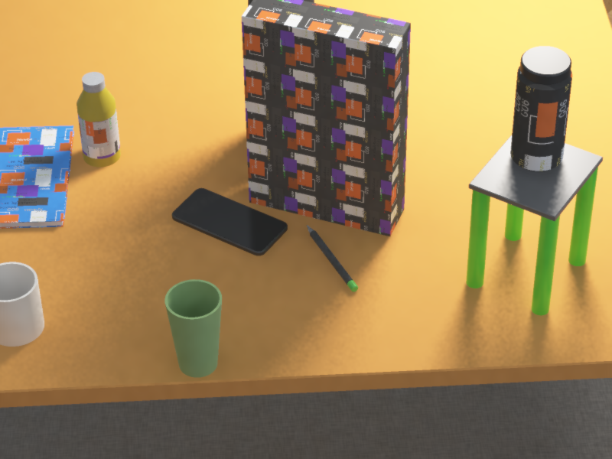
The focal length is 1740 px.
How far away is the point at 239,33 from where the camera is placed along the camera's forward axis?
2643 millimetres

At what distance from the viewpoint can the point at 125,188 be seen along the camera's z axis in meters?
2.374

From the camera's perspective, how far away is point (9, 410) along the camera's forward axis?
125.23 inches

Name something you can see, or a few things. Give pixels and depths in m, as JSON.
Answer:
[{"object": "jar", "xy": [541, 109], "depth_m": 2.055}, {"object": "phone", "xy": [229, 221], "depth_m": 2.308}]

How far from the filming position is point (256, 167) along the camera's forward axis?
2302mm

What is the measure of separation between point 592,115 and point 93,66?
0.736 metres

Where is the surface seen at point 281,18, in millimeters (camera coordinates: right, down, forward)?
(-31, -260, 2140)

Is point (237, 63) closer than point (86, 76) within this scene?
No

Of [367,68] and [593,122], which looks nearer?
[367,68]

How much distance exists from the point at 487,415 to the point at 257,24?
1.238 metres

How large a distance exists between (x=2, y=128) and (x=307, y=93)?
51.0 cm

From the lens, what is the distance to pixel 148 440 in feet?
10.247

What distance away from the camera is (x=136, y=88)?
2542 mm

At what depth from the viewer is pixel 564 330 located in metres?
2.162

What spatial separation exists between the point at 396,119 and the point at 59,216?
18.86 inches

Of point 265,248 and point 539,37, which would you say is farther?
point 539,37

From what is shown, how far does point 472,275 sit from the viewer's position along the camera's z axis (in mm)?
2205

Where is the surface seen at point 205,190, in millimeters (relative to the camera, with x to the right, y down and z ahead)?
(-136, -52, 2356)
